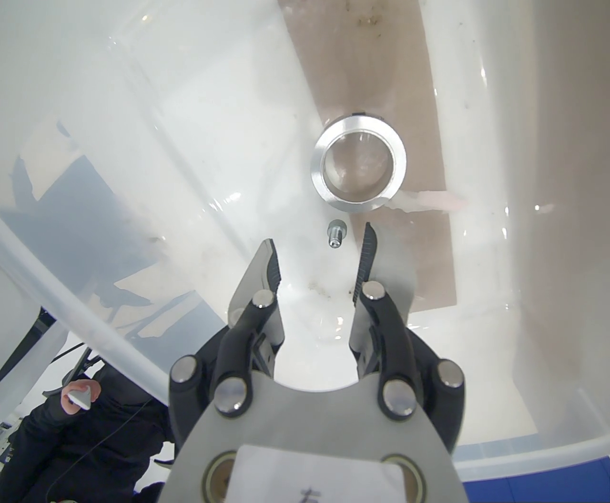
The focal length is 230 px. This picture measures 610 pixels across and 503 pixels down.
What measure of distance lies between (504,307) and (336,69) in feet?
0.676

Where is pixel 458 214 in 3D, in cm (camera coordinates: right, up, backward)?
(9.2, 1.6, -14.3)

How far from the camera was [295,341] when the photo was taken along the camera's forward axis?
0.221 m

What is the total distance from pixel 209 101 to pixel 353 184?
0.311ft

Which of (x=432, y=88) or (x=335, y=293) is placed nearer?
(x=432, y=88)

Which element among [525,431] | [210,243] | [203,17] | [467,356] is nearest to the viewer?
[203,17]

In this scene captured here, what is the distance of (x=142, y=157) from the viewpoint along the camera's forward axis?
5.53 inches

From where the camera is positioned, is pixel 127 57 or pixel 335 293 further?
pixel 335 293

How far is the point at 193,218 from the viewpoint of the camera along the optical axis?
0.529 ft

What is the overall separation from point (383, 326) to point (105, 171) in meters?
0.194

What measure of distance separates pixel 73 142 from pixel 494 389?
432 mm

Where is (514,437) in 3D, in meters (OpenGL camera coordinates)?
(0.288, -0.284, -0.299)

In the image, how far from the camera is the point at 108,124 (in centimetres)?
13.0

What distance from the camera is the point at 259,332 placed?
0.253 ft

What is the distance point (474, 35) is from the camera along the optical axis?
0.327ft

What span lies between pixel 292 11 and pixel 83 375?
1.203 meters

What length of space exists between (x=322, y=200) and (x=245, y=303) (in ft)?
0.273

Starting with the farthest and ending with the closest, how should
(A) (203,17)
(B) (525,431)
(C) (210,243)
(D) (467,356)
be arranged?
(B) (525,431) → (D) (467,356) → (C) (210,243) → (A) (203,17)

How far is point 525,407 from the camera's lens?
25.2cm

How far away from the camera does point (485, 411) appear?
0.261m

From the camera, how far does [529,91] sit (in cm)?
10.6

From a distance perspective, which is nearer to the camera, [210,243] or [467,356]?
[210,243]

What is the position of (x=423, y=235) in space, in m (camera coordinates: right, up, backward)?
(0.074, 0.003, -0.153)
